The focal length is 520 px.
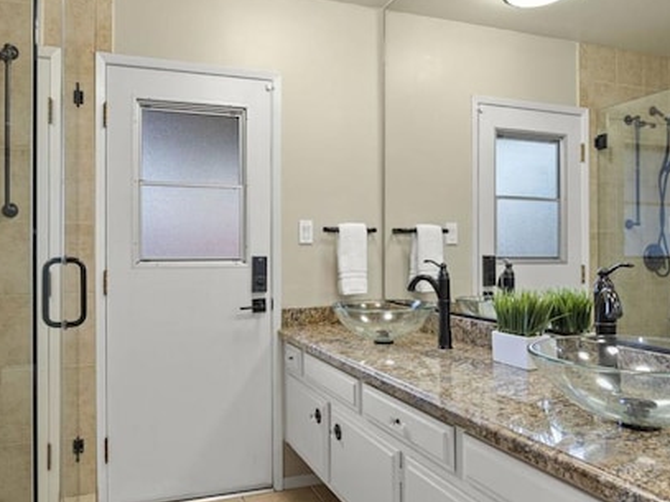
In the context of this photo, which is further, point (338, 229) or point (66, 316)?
point (338, 229)

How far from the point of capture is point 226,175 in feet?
8.26

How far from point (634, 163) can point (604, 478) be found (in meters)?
1.00

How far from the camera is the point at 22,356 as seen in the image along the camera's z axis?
134 centimetres

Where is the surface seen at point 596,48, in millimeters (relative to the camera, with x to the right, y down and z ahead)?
(823, -644, 1730)

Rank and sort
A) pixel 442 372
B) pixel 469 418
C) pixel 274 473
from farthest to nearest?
pixel 274 473 → pixel 442 372 → pixel 469 418

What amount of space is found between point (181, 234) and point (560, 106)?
5.48 ft

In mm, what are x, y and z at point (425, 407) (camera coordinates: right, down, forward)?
(234, 413, 1400)

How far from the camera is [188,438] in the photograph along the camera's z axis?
243 centimetres

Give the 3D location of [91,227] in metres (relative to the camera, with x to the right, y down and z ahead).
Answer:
(-1.10, -0.10, 2.24)

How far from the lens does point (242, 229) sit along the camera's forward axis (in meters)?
2.55

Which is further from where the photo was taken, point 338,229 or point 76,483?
point 338,229

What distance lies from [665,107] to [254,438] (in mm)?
2138

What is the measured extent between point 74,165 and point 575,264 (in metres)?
1.98

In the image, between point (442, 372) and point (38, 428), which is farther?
point (442, 372)

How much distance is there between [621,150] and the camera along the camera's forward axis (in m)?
1.61

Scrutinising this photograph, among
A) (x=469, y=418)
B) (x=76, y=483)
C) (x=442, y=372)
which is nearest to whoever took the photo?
(x=469, y=418)

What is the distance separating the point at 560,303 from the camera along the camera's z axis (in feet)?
5.75

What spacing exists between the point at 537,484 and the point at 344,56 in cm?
231

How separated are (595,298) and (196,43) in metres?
2.03

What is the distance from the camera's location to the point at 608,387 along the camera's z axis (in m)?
1.12

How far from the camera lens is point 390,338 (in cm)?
219

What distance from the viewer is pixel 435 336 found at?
2358 millimetres
